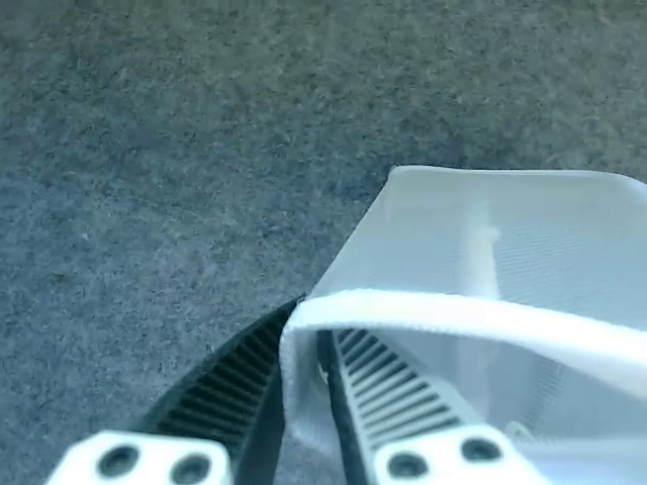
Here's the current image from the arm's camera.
From the look of it, point (309, 92) is 27.0 centimeters from the camera.
From the look of it, point (223, 93) is 26.7 centimeters from the camera.
From the look of it, point (210, 463) is 7.1 centimeters from the camera.
